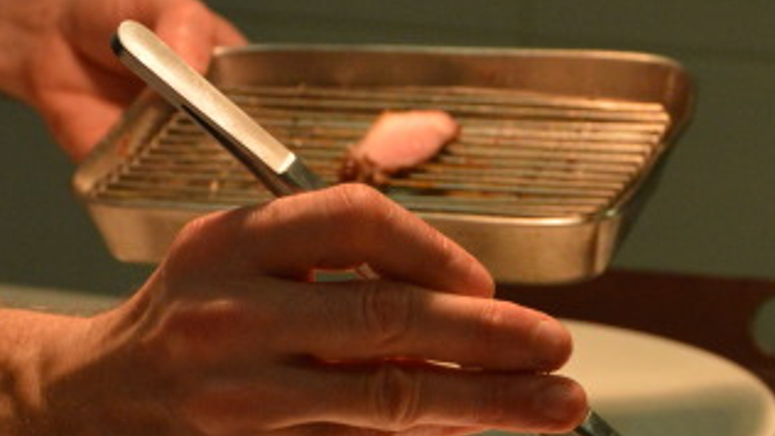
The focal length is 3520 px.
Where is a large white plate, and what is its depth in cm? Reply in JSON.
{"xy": [619, 383], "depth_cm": 145.4}
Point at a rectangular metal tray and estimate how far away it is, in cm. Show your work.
Position in the image: (477, 192)
Edges: (79, 167), (683, 128)
Span in the image = √((683 - 79)² + (167 - 128)²) = 605 px
True span ≈ 23.4 cm
Distance = focal length · true span / span in the image = 3520 · 23.4 / 605 = 136.1 cm
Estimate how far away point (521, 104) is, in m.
1.41
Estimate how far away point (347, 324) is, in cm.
100.0
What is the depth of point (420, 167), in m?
1.33
